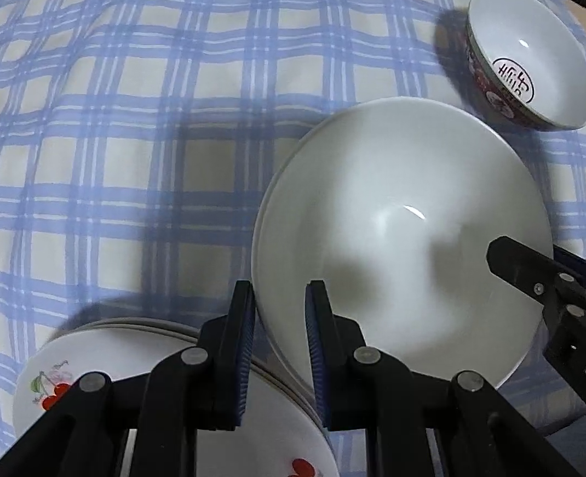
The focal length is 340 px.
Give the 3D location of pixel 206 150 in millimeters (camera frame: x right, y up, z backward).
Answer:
(-48, 48, -179)

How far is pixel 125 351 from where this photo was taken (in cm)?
13.7

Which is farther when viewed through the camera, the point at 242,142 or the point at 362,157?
the point at 242,142

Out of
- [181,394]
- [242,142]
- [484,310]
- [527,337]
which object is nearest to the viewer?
[181,394]

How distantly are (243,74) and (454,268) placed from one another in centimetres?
16.6

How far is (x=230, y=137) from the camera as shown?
7.10 inches

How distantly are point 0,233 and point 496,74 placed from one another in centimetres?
32.3

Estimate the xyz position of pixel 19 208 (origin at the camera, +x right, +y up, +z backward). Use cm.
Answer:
(-17.5, 1.4, -16.4)

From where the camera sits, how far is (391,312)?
167mm

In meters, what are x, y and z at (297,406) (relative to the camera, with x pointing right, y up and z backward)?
(0.002, -0.074, -0.136)

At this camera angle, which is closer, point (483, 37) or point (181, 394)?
point (181, 394)

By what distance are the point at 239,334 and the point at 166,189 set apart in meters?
0.114

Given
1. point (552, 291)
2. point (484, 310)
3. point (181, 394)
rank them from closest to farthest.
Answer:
point (181, 394)
point (552, 291)
point (484, 310)

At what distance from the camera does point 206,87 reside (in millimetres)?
183

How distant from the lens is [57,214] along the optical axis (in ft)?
0.539

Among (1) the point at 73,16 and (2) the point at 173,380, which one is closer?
(2) the point at 173,380

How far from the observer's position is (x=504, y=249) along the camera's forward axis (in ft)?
0.432

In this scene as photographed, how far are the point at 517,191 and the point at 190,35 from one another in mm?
215

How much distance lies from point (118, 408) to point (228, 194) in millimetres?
129

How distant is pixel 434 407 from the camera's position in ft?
0.224

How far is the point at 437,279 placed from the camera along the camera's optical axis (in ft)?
0.551

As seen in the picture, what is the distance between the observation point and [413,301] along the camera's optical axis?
167 mm

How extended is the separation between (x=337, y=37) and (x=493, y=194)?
14.0 cm
